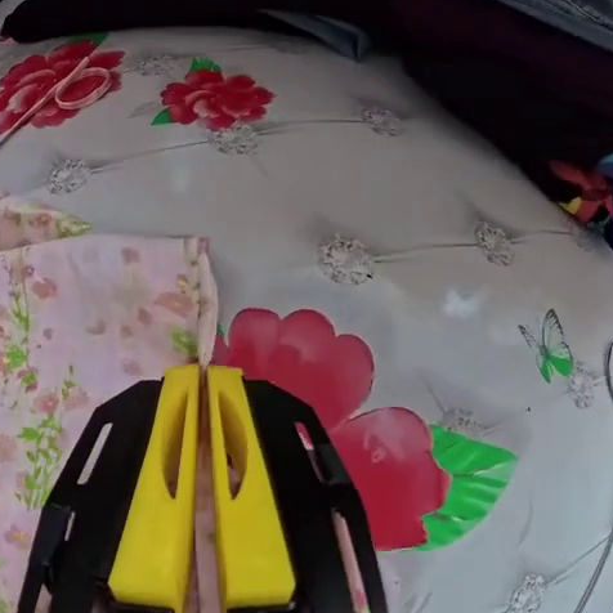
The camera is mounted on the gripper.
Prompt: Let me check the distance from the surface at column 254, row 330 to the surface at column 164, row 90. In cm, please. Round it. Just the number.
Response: 22

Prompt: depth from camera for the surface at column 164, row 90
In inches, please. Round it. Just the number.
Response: 10

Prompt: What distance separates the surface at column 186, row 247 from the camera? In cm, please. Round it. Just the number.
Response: 18

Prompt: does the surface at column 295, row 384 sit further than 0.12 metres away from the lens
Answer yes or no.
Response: Yes.

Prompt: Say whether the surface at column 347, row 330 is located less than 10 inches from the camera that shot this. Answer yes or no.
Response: Yes.

